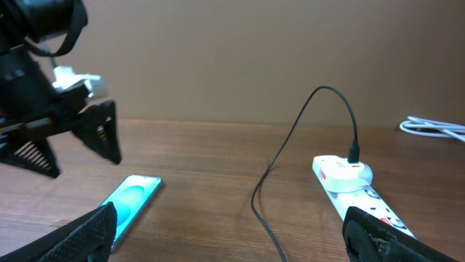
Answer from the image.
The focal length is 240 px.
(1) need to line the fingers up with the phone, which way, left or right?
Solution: left
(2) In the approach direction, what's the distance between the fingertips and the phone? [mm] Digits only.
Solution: 224
